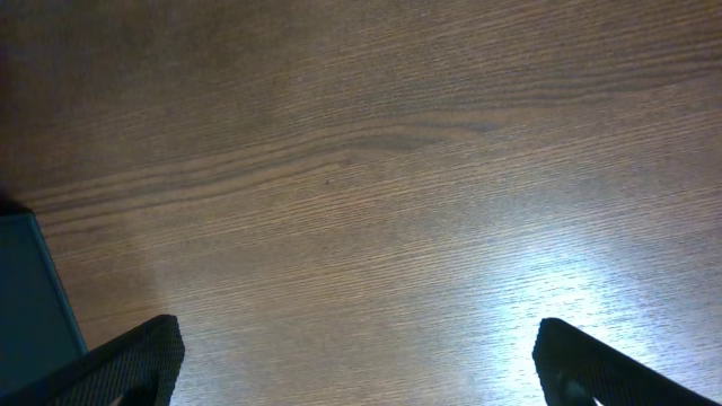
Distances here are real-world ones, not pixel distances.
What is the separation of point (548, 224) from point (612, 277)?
60 millimetres

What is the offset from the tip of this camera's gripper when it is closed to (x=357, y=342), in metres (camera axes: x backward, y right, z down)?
(-0.178, 0.000, 0.070)

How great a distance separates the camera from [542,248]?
255 mm

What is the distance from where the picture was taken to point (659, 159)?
24.2 centimetres

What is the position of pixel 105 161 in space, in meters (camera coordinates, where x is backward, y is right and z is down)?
(-0.262, -0.182, -0.029)

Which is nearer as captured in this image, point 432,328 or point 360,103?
point 360,103

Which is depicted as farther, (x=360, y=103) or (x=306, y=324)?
(x=306, y=324)

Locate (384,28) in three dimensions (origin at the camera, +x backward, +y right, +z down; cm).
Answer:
(-23.9, 1.7, -11.3)

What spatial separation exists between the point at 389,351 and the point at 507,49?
0.23 metres

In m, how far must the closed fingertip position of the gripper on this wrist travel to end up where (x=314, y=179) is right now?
0.17

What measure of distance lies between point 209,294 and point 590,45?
0.32 m

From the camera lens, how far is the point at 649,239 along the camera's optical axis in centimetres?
25.1

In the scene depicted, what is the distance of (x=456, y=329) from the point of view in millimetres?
267

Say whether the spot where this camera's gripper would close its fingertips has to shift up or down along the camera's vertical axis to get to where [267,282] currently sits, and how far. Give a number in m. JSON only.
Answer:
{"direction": "down", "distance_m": 0.025}

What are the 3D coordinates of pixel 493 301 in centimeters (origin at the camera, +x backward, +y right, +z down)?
(-26.3, 9.8, 7.2)

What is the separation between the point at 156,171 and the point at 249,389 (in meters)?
0.18

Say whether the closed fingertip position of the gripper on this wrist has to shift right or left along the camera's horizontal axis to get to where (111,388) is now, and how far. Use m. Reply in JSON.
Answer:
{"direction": "left", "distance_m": 0.047}

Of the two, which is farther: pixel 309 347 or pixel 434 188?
pixel 309 347

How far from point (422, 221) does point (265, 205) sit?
11.1 centimetres

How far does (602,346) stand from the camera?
0.245 feet

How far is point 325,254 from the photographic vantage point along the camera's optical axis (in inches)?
10.38

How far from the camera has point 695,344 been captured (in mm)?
260

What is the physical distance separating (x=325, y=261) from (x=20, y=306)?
0.20m

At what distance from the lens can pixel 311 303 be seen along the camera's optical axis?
270 millimetres

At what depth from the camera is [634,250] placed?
252 millimetres
